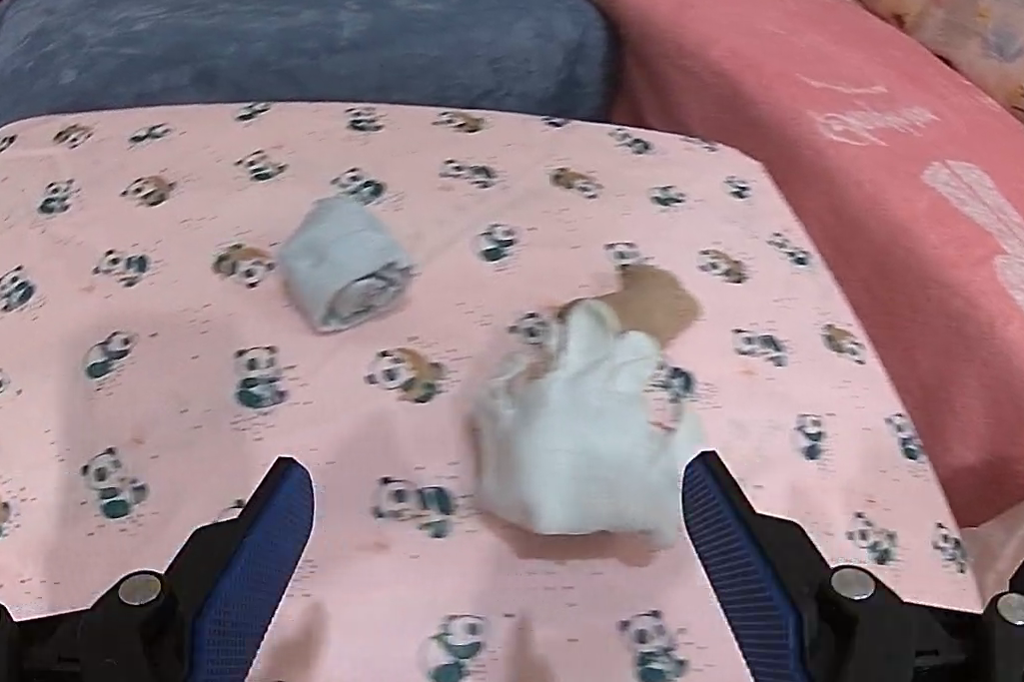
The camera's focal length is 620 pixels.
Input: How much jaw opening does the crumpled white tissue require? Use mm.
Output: Something like 98 millimetres.
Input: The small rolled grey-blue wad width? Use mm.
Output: Something like 61 millimetres.
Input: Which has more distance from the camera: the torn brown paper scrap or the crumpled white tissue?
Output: Looks like the torn brown paper scrap.
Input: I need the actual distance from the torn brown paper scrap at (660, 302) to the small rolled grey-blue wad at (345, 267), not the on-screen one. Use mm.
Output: I get 161 millimetres.
